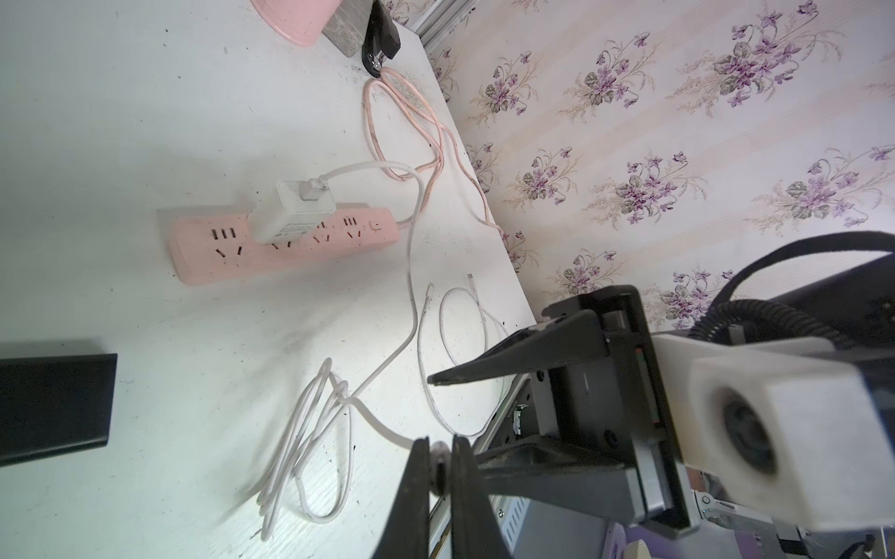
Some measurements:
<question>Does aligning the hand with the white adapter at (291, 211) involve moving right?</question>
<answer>no</answer>
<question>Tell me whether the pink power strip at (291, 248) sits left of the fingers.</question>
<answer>yes</answer>
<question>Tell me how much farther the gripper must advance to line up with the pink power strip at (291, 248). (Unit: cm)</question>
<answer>20.2 cm</answer>
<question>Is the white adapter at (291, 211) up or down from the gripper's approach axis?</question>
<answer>up</answer>
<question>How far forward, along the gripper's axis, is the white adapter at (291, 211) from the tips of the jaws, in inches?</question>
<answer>6.4 in</answer>
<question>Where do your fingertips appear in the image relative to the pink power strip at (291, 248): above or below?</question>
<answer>below</answer>
